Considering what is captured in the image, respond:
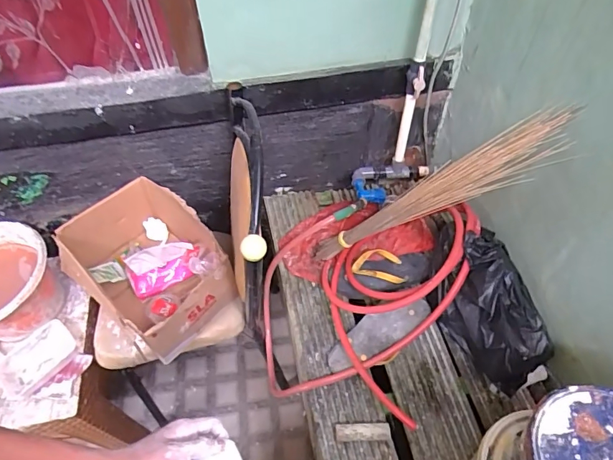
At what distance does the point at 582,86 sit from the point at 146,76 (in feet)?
2.606

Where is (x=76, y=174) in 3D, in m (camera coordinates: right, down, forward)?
(-0.536, -0.130, 1.027)

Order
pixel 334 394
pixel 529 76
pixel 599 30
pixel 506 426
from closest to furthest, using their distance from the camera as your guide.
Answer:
pixel 599 30, pixel 506 426, pixel 529 76, pixel 334 394

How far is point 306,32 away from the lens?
0.948 m

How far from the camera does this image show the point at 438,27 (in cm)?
83.6

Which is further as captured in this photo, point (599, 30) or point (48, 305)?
point (48, 305)

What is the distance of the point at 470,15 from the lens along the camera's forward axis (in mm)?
883

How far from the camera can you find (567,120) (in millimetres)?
667

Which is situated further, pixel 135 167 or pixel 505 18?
pixel 135 167

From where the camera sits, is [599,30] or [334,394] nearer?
[599,30]

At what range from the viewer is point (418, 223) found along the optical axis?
3.738 feet

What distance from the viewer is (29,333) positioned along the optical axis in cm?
105.0

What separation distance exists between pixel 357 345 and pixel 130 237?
0.658m

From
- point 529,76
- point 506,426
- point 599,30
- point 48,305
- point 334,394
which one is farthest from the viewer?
point 48,305

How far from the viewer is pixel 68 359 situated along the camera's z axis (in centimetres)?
103.8

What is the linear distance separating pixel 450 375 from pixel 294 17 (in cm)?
82.6

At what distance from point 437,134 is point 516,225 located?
1.202ft

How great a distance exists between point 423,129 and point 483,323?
0.517 m

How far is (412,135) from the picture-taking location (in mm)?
1141

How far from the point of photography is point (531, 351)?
803 millimetres

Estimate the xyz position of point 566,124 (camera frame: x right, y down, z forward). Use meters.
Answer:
(0.395, -0.159, 0.668)

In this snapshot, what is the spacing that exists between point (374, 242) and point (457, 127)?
34.5cm

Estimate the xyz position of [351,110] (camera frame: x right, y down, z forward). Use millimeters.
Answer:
(107, -285, 1047)
